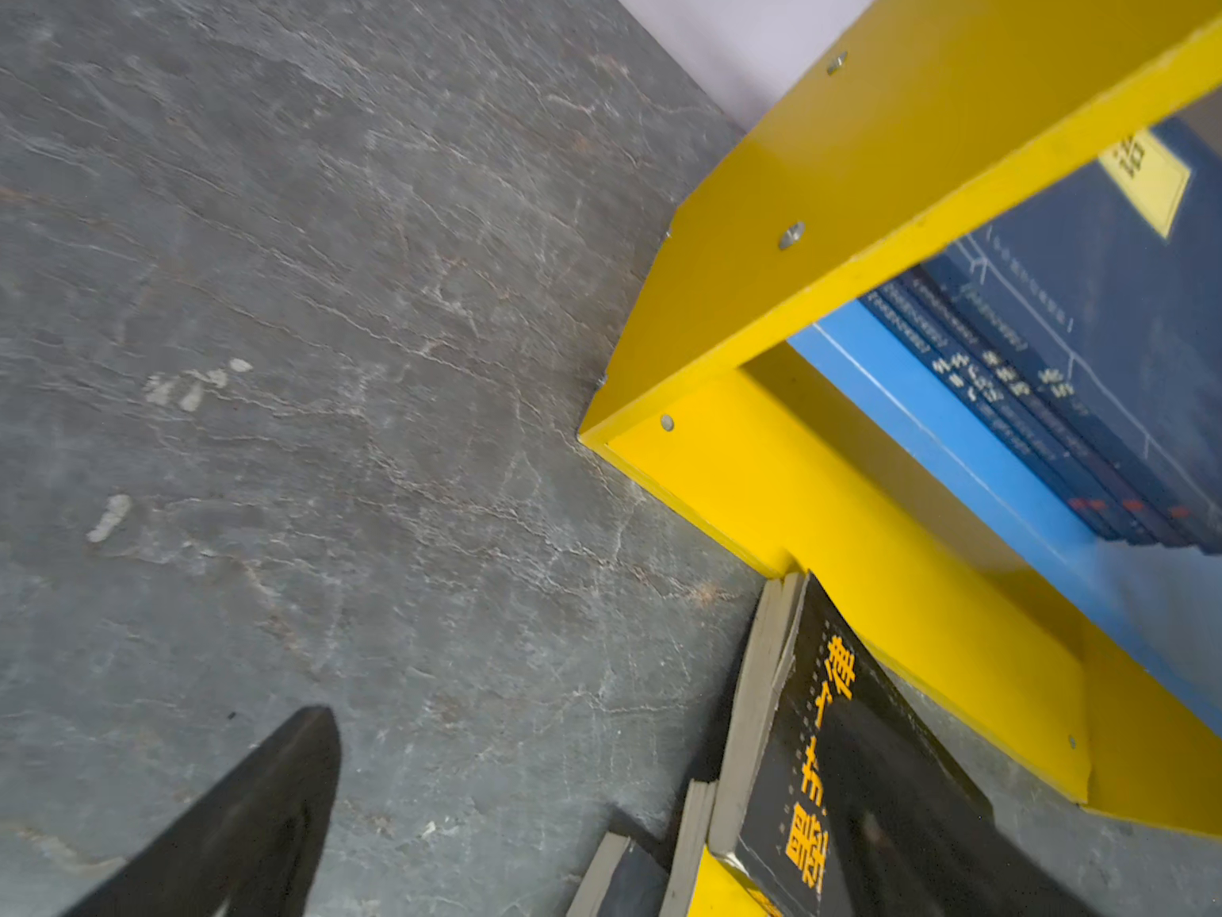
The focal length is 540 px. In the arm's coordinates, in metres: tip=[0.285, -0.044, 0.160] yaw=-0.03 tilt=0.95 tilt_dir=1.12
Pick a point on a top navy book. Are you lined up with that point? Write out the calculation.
Top navy book: pixel (1147, 274)
Where the gripper would land, going straight down: (377, 695)
Error right in the image ~ 0.226 m
Error up in the image ~ 0.139 m
Image right, in the arm's axes = (cos(yaw), sin(yaw)) = (cos(-0.03), sin(-0.03)) = (1.000, -0.030)
Image up, in the arm's axes = (-sin(yaw), cos(yaw)) = (0.030, 1.000)
Move = error right * image right + error up * image up = 0.226 * (1.000, -0.030) + 0.139 * (0.030, 1.000) = (0.230, 0.132) m
Target = tip + move = (0.285, -0.044) + (0.230, 0.132) = (0.515, 0.088) m
Distance to move = sqrt(0.230**2 + 0.132**2) = 0.265 m
Lined up (within 0.02 m)? 0.265 >= 0.02, so no
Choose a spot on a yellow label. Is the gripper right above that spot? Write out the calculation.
Yellow label: pixel (1147, 171)
Where the gripper would land, going straight down: (377, 695)
Error right in the image ~ 0.226 m
Error up in the image ~ 0.176 m
Image right, in the arm's axes = (cos(yaw), sin(yaw)) = (cos(-0.03), sin(-0.03)) = (1.000, -0.030)
Image up, in the arm's axes = (-sin(yaw), cos(yaw)) = (0.030, 1.000)
Move = error right * image right + error up * image up = 0.226 * (1.000, -0.030) + 0.176 * (0.030, 1.000) = (0.231, 0.169) m
Target = tip + move = (0.285, -0.044) + (0.231, 0.169) = (0.516, 0.125) m
Distance to move = sqrt(0.231**2 + 0.169**2) = 0.286 m
Lined up (within 0.02 m)? 0.286 >= 0.02, so no
